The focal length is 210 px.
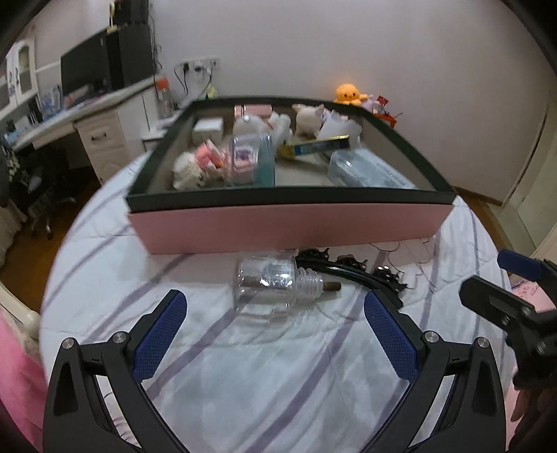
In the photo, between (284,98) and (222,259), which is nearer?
(222,259)

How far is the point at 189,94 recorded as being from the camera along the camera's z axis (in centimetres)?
107.8

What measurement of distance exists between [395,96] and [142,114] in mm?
1560

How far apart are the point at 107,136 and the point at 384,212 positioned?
1.137 m

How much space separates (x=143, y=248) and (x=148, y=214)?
0.047 metres

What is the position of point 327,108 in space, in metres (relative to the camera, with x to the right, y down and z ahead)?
(0.087, -0.194, 0.298)

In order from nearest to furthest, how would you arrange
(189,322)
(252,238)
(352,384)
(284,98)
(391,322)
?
(391,322)
(352,384)
(189,322)
(252,238)
(284,98)

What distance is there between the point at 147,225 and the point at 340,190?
136 millimetres

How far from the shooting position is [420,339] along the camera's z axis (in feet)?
0.197

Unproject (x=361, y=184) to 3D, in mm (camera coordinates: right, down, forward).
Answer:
(84, -43, 190)

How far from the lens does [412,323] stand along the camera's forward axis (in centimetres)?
7.0

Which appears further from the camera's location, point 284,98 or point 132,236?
point 284,98

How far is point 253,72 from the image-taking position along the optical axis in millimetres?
1014

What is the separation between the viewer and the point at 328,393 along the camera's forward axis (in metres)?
0.097

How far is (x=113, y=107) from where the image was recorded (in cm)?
63.6

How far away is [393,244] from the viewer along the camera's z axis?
0.587 feet

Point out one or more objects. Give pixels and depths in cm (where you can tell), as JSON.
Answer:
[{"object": "clear small bottle", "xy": [275, 282]}, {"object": "black hair clip", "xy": [351, 272], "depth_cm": 15.0}, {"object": "pink box", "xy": [285, 226], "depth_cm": 15.1}]

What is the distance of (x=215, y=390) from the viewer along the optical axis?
95 mm
